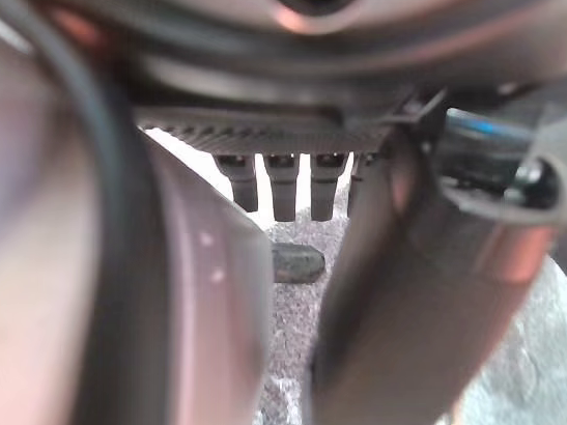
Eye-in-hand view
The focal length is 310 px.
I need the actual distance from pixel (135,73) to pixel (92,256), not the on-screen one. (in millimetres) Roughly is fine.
36

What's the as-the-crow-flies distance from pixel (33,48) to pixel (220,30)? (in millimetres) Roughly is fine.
34

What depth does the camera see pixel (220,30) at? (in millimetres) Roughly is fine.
56

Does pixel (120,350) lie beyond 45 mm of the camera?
yes

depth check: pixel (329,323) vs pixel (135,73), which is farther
pixel (329,323)

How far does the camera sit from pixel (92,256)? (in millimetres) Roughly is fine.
64

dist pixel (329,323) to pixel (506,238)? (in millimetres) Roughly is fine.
53

